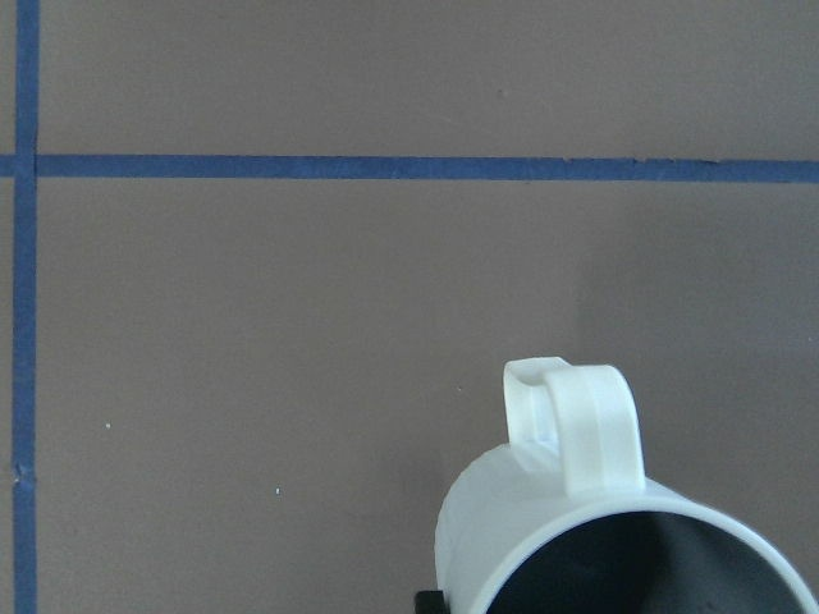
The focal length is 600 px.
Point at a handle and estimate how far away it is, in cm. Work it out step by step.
Pixel: (579, 409)
Edge pixels: (569, 363), (578, 492)
Apparent size = √((578 - 569)² + (492 - 363)²) = 129 px
Physical size ≈ 3.8 cm
Depth = focal length · physical size / apparent size = 600 · 3.8 / 129 = 17.7 cm
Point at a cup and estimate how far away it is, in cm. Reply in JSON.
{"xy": [556, 525], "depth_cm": 16.6}
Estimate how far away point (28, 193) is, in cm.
25.6
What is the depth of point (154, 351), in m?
0.258
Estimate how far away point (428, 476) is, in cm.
26.1
